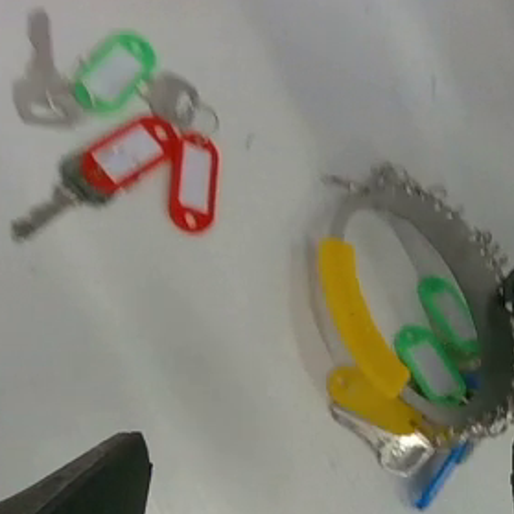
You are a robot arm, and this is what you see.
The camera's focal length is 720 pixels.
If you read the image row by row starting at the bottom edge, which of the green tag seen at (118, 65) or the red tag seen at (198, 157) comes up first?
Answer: The red tag.
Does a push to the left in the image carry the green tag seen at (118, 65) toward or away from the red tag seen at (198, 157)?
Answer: Away from.
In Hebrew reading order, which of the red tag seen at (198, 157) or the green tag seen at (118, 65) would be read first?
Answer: The red tag.
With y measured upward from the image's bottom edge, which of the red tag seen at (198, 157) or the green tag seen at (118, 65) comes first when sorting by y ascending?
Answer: The red tag.
